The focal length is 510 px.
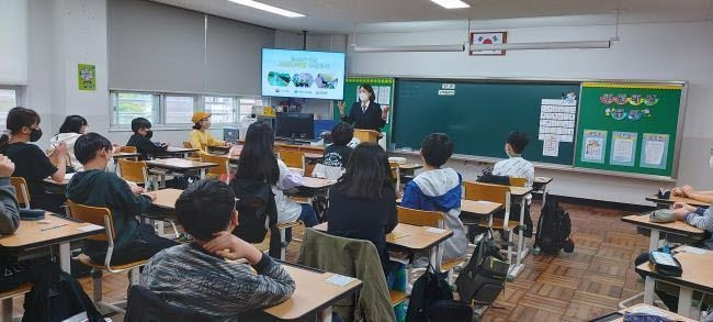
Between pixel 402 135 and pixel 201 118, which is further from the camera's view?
pixel 402 135

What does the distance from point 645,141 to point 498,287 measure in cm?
502

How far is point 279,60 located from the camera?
29.2 feet

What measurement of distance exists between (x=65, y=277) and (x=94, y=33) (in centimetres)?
540

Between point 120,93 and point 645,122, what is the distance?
7.16 meters

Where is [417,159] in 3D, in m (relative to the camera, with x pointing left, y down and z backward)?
(-1.04, -0.02, -8.70)

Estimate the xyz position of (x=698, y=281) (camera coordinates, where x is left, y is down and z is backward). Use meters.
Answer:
(-1.36, 0.48, -2.04)

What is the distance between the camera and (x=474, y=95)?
26.2 feet

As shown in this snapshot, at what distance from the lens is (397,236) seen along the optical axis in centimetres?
263

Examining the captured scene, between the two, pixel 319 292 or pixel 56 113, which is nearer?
pixel 319 292

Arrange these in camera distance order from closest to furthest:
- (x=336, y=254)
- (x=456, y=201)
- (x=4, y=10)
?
1. (x=336, y=254)
2. (x=456, y=201)
3. (x=4, y=10)

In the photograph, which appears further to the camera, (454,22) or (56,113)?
(454,22)

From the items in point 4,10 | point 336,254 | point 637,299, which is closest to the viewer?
point 336,254

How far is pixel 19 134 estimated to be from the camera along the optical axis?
138 inches

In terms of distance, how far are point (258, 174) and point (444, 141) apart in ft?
3.92

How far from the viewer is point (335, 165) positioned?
4.81 meters

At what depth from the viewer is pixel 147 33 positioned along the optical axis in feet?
23.4

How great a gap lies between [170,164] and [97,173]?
2.16 meters

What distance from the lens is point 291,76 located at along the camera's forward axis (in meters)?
8.92

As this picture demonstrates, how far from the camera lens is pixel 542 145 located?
7.57 meters

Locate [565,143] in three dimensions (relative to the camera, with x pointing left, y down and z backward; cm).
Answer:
(-302, -25, -739)

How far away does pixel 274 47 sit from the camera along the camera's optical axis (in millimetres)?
9188

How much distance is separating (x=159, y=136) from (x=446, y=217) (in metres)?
5.65
